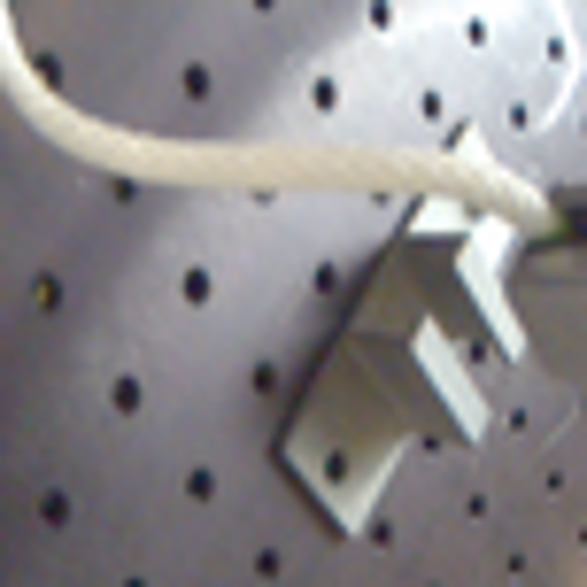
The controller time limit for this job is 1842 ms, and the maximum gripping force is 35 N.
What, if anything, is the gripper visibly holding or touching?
No gripper is clearly visible in the photograph, so nothing can be seen being held or touched by one.
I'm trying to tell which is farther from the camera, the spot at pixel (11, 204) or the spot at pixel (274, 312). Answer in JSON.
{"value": "spot at pixel (274, 312)"}
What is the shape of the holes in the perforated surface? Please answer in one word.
Round
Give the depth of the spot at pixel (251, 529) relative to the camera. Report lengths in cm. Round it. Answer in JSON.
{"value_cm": 20}
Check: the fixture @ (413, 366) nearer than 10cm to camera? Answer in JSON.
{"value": false}
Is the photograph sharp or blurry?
The photograph is blurry and lacks fine detail.
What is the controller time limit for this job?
The controller time limit for this job is 1842 ms.
